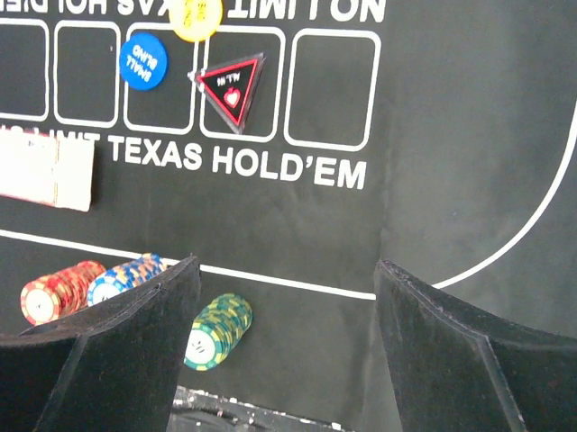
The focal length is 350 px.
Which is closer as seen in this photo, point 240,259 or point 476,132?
point 476,132

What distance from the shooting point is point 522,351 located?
0.180ft

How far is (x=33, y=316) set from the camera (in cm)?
30.6

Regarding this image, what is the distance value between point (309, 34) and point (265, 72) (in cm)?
4.8

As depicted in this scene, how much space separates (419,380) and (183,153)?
0.29m

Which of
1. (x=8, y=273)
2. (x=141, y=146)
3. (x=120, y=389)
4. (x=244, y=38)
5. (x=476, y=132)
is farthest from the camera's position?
(x=8, y=273)

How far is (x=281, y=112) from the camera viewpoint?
1.004 ft

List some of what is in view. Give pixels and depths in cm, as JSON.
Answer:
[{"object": "triangle", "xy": [231, 85], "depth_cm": 30.5}]

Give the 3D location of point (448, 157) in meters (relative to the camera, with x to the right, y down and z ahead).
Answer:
(0.129, -0.050, 0.285)

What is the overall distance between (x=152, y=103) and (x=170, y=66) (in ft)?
0.12

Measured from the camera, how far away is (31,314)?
0.31m

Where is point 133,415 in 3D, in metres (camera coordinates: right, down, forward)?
(-0.039, 0.049, 0.087)

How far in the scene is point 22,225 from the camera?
37.7 cm

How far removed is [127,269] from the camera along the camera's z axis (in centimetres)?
30.3

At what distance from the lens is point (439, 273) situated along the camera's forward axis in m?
0.30

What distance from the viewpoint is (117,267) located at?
30.1cm

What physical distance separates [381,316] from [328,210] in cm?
18.0

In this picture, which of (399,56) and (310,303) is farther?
(310,303)
